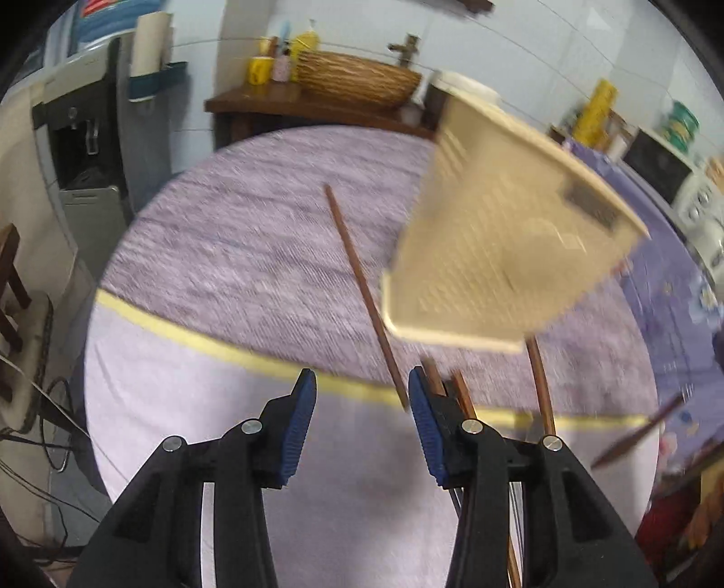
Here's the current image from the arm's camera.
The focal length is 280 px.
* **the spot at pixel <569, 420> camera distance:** 18.3 cm
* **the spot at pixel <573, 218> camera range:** 10.3 cm
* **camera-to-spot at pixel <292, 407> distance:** 8.8 cm
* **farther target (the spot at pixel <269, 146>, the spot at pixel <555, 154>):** The spot at pixel <269, 146>
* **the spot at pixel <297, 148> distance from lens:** 34.8 cm
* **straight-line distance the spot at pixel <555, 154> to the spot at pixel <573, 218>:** 4.0 cm
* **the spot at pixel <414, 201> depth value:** 32.3 cm
